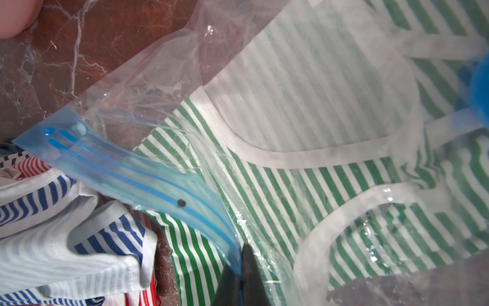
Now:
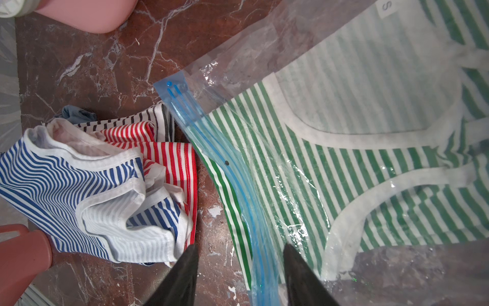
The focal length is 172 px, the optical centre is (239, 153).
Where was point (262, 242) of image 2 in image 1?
hidden
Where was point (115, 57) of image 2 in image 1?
[31, 67]
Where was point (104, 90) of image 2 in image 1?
[25, 110]
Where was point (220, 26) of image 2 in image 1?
[147, 14]
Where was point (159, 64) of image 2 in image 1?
[83, 70]
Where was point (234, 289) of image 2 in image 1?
out of view
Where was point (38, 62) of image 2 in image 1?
out of view
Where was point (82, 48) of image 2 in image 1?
out of view
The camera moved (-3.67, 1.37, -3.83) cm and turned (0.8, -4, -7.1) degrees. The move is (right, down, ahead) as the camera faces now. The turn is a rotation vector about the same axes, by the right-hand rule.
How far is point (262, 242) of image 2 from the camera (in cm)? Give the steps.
Same point in image 1: hidden, so can't triangulate
Depth by eye ≈ 18.7 cm
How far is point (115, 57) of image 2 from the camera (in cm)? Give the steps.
Same point in image 1: (31, 67)
Lens distortion: small, but non-square pixels can throw off triangulation
Depth by eye ≈ 27.8 cm
